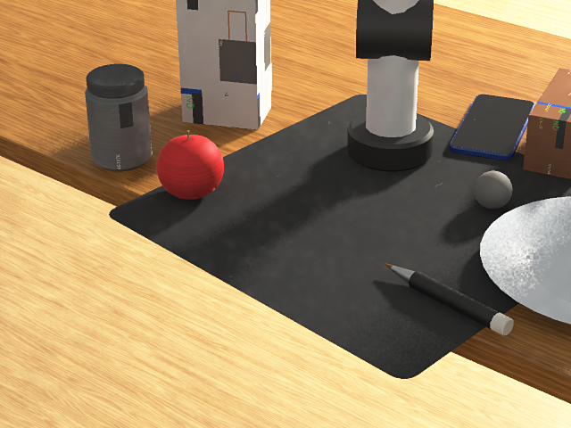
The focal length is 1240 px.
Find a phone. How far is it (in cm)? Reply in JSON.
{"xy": [492, 127], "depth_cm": 147.8}
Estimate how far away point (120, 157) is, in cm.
139.3
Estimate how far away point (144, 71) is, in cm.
164.6
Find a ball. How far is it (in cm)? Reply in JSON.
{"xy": [492, 190], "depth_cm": 130.4}
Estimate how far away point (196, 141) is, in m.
1.33
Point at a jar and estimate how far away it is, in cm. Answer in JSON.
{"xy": [118, 117], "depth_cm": 136.7}
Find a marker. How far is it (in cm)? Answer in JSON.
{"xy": [455, 300], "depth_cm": 115.7}
